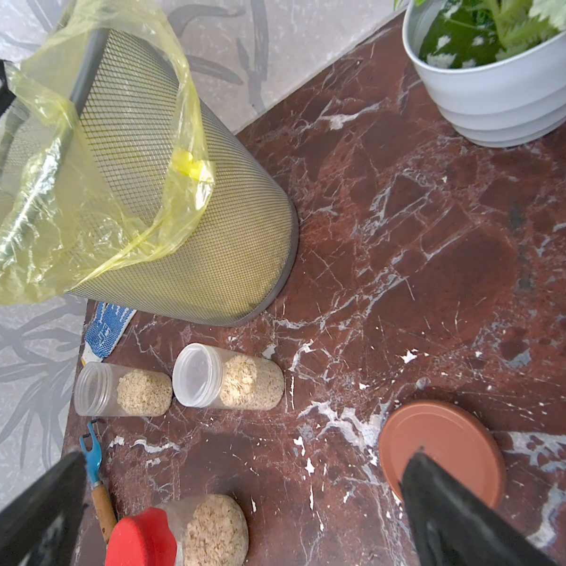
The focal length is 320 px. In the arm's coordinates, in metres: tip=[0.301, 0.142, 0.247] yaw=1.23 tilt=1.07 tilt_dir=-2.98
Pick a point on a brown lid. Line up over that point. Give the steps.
Brown lid: at (430, 425)
Going straight down, the gripper lands at: (438, 448)
Error right in the picture ~ 0.001 m
Error up in the picture ~ 0.015 m
Picture right, in the arm's axes = (cos(yaw), sin(yaw)) = (cos(1.23), sin(1.23)) = (0.334, 0.942)
Picture up, in the arm's axes = (-sin(yaw), cos(yaw)) = (-0.942, 0.334)
Move = error right * picture right + error up * picture up = 0.001 * (0.334, 0.942) + 0.015 * (-0.942, 0.334) = (-0.014, 0.006) m
New position = tip + move = (0.301, 0.142) + (-0.014, 0.006) = (0.287, 0.148) m
Length of the move = sqrt((-0.014)**2 + 0.006**2) = 0.015 m
Lined up already (within 0.02 m)? 0.015 < 0.02, so yes
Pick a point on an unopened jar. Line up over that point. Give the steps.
Unopened jar: at (191, 531)
Going straight down, the gripper lands at: (438, 448)
Error right in the picture ~ -0.206 m
Error up in the picture ~ -0.072 m
Picture right, in the arm's axes = (cos(yaw), sin(yaw)) = (cos(1.23), sin(1.23)) = (0.334, 0.942)
Picture up, in the arm's axes = (-sin(yaw), cos(yaw)) = (-0.942, 0.334)
Move = error right * picture right + error up * picture up = -0.206 * (0.334, 0.942) + (-0.072) * (-0.942, 0.334) = (-0.001, -0.218) m
New position = tip + move = (0.301, 0.142) + (-0.001, -0.218) = (0.300, -0.076) m
Length of the move = sqrt((-0.001)**2 + (-0.218)**2) = 0.218 m
Lined up already (within 0.02 m)? 0.218 >= 0.02, so no
